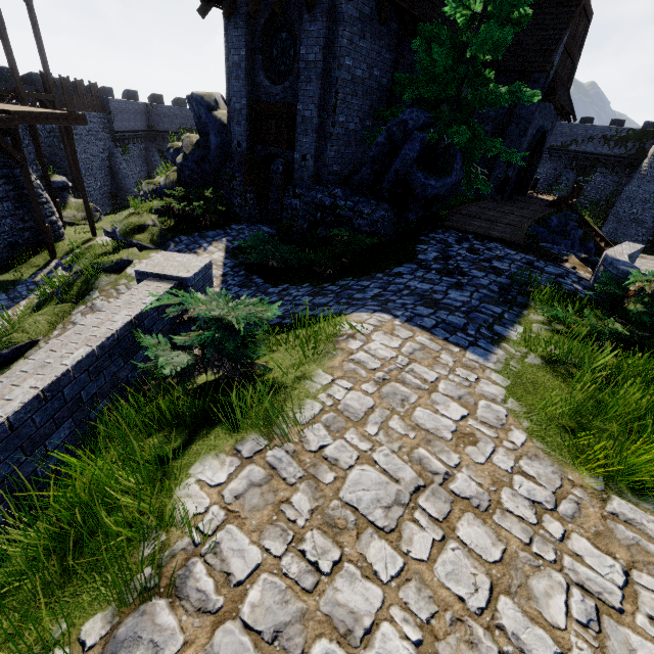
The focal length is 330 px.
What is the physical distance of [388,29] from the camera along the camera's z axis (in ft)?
35.7

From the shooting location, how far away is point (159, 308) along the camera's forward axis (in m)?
5.15

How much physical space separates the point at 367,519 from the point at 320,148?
11.8m

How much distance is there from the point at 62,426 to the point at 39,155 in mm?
20544

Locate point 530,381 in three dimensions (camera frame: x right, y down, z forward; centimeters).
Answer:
(263, 70, 421)

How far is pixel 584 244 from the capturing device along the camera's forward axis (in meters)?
15.7

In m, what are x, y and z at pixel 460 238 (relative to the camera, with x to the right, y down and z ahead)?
(4.05, -2.69, 9.94)

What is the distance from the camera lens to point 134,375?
474 cm

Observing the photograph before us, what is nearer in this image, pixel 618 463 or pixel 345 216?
pixel 618 463

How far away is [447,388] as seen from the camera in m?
3.85

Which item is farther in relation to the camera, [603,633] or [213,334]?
[213,334]

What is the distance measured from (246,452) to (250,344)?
204 cm

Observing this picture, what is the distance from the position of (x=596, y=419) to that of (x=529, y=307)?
295cm

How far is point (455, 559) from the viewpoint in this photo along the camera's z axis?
2.27 meters

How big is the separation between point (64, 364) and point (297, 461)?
111 inches

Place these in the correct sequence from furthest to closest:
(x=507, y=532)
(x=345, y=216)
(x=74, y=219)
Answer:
(x=74, y=219) → (x=345, y=216) → (x=507, y=532)

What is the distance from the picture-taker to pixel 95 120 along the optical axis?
92.3 ft

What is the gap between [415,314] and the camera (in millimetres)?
5516

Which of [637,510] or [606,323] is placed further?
[606,323]

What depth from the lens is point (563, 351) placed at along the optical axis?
4578 mm

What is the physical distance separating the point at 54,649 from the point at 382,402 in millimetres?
2918

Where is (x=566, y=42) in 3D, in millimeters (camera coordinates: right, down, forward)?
(11536, -13701, 15742)

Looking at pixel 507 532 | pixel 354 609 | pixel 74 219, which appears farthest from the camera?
pixel 74 219
